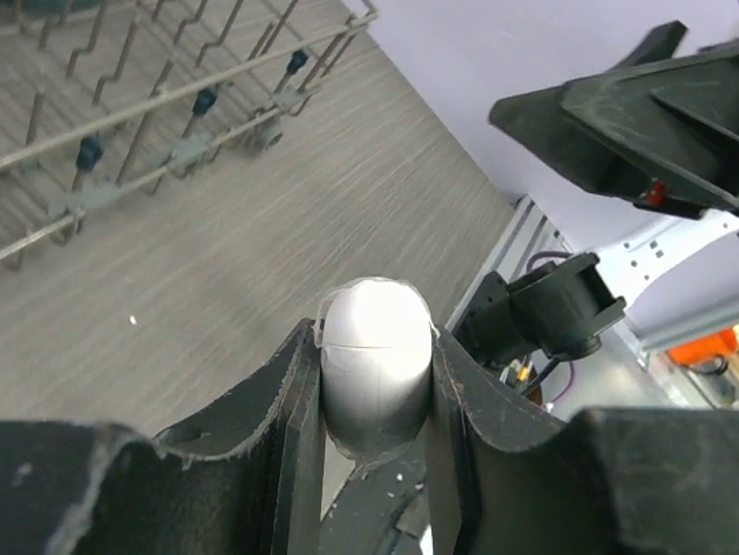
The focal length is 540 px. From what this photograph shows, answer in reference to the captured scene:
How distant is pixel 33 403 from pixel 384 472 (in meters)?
0.250

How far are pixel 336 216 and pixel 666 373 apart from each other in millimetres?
608

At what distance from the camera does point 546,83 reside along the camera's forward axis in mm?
666

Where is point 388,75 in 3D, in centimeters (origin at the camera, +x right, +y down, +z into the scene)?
(2.6, -26.8, 70.1)

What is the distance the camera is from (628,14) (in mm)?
588

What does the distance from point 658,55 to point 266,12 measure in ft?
1.482

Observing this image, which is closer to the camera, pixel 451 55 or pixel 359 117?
pixel 359 117

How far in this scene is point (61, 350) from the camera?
32.7cm

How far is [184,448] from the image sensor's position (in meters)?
0.067

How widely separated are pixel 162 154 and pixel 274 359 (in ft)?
1.214

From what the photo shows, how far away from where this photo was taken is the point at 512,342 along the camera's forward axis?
1.688 feet

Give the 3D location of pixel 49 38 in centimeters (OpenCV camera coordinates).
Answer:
(-24.5, -18.3, 40.9)

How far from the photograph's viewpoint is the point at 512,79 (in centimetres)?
68.1

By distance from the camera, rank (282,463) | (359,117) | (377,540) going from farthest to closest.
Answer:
(359,117) → (377,540) → (282,463)

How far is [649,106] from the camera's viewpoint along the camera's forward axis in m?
0.199

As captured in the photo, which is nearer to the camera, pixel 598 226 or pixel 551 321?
pixel 551 321

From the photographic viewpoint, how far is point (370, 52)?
69.7 centimetres

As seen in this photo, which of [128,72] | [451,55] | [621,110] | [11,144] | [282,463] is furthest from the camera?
[451,55]

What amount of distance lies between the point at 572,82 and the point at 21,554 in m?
0.212

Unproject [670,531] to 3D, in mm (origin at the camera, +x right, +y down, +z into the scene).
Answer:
(17, 14, 30)

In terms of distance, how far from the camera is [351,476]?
1.339 ft

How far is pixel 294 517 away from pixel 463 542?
0.029 meters

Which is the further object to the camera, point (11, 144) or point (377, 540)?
point (377, 540)
